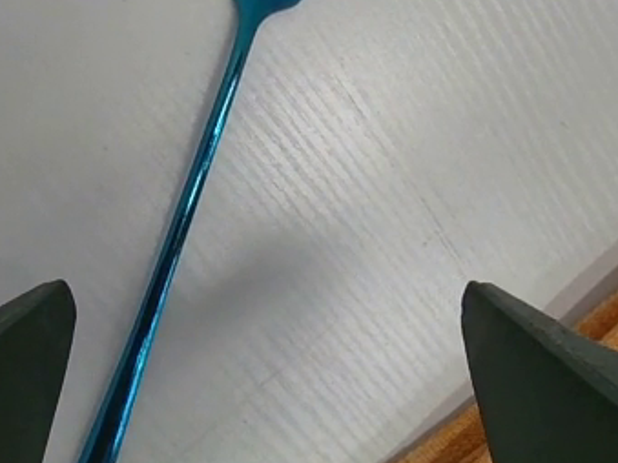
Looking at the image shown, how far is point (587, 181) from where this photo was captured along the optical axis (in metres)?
0.219

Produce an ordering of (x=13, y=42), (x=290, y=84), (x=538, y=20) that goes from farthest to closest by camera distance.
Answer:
(x=538, y=20) > (x=290, y=84) > (x=13, y=42)

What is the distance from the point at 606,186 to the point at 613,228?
0.53 inches

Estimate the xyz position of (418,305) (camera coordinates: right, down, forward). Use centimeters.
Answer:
(3.1, 2.1, 20.7)

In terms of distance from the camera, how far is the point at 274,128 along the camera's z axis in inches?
7.38

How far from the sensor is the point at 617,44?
0.711 ft

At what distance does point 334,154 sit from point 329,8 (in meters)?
0.038

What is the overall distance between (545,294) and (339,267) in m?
0.067

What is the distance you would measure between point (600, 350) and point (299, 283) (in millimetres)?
100

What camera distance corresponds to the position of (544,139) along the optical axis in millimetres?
213

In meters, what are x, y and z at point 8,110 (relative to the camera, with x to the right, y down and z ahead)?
(-0.072, -0.029, 0.166)

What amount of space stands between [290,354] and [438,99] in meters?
0.082

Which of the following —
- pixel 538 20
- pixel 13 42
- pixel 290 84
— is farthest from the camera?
pixel 538 20

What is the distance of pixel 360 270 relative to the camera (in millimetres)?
200

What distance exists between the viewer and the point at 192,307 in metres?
0.187

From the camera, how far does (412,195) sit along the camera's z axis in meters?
0.202

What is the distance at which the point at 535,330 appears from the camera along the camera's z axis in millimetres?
114

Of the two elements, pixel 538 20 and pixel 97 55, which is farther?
pixel 538 20

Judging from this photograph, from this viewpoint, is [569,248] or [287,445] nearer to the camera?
[287,445]

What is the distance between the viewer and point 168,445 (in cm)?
18.9

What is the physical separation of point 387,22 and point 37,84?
3.64 inches

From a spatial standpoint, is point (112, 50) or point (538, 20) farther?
point (538, 20)

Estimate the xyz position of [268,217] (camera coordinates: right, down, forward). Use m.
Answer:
(-0.011, -0.004, 0.190)
